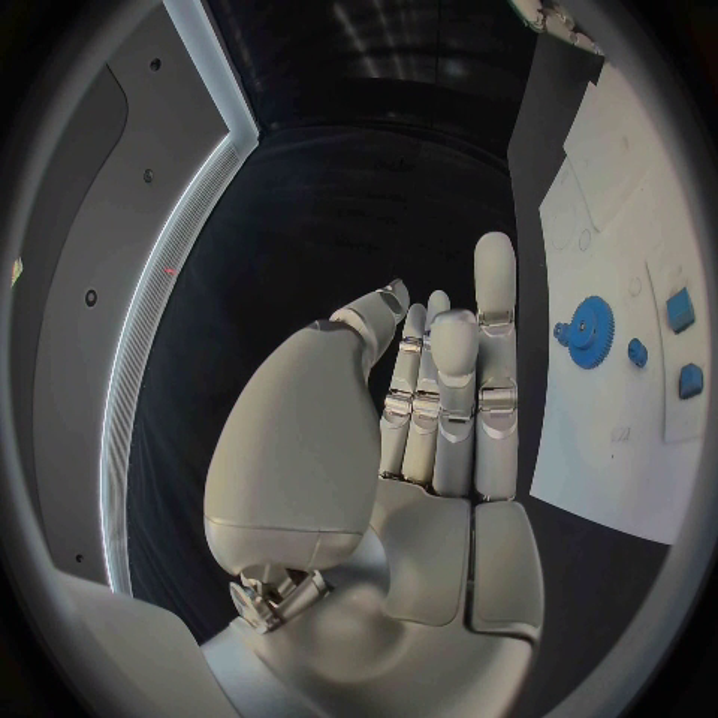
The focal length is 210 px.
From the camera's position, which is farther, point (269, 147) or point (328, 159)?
point (269, 147)

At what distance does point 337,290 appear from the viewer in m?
0.640

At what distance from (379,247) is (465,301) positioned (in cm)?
30.9

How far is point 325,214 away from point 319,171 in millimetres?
285

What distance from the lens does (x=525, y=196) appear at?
321mm

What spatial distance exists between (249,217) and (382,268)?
815 mm

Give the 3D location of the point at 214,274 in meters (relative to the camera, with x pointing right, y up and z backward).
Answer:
(-0.776, 0.359, -0.867)

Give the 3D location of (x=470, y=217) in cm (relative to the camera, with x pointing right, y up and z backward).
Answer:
(36.9, 38.7, -56.9)

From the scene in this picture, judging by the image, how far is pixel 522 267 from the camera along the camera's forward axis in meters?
0.332

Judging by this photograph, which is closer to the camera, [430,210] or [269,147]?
[430,210]

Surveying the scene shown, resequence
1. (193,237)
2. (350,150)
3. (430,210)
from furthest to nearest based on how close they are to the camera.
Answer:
(193,237), (350,150), (430,210)

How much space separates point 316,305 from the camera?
651 millimetres

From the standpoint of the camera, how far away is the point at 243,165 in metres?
1.106

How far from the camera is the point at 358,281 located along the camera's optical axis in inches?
24.62

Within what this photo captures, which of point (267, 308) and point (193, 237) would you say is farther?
point (193, 237)

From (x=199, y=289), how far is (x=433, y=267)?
45.75 inches

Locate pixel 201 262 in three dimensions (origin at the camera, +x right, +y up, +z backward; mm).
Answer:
(-970, 468, -942)

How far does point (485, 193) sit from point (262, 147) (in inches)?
60.08

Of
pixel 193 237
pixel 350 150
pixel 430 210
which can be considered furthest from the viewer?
pixel 193 237

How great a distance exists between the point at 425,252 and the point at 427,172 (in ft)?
1.113

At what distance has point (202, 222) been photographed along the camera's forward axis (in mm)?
1045

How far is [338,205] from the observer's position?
0.725m

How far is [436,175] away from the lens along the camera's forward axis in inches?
25.31
